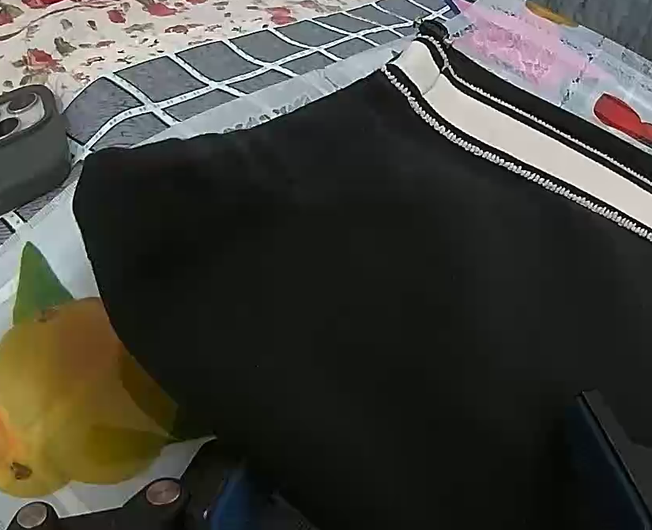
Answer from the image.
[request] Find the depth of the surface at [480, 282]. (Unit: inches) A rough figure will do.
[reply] 5 inches
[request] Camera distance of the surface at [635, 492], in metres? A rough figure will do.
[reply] 0.06 metres
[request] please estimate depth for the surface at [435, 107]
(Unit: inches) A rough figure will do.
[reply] 8 inches
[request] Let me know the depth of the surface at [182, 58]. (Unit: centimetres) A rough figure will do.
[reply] 23 centimetres
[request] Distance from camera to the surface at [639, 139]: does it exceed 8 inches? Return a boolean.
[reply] true
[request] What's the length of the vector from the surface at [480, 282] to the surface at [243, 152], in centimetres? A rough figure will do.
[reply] 7 centimetres
